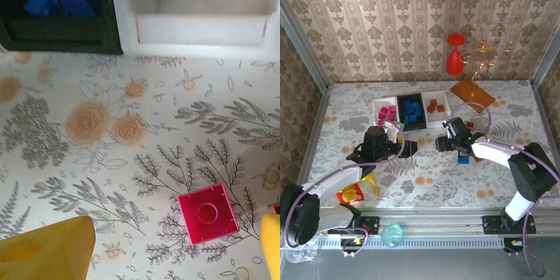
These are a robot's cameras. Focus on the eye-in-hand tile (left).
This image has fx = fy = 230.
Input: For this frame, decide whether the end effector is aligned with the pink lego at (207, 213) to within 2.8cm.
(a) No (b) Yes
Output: a
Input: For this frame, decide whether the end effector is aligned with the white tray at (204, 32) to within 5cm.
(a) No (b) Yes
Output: a
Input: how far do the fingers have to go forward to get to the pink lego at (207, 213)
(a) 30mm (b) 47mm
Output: b
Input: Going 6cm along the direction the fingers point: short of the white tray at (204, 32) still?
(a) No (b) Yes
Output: b
